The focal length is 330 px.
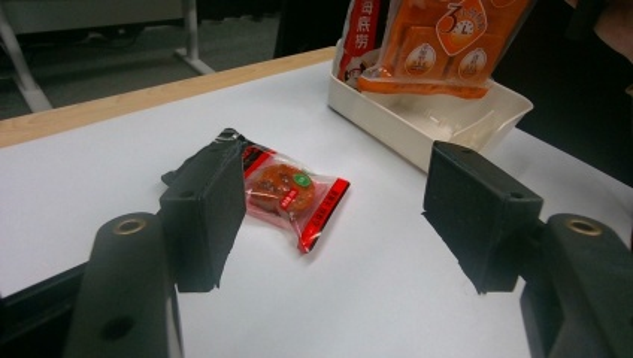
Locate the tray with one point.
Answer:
(456, 124)

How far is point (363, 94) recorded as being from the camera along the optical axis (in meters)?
0.440

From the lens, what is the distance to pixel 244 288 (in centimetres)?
24.8

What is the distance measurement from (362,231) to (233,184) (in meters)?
0.234

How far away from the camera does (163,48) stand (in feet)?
6.225

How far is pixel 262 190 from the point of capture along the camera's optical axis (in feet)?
0.982

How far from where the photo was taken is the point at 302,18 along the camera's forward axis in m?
1.481

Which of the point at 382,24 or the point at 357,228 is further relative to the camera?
the point at 382,24

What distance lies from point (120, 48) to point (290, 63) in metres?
1.689

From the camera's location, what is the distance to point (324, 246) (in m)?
0.292

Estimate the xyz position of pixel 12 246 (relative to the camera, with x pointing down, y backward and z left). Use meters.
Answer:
(0.050, -0.236, 0.223)

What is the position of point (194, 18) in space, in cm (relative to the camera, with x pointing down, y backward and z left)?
(-82.6, -165.3, 62.5)

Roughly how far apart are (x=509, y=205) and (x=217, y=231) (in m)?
0.070

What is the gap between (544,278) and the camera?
70mm

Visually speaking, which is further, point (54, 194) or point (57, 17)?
point (57, 17)

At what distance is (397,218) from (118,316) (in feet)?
1.018

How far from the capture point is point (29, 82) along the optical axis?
1.326m

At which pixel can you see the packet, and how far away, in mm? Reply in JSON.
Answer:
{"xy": [287, 193], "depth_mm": 299}

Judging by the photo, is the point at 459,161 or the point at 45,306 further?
the point at 459,161
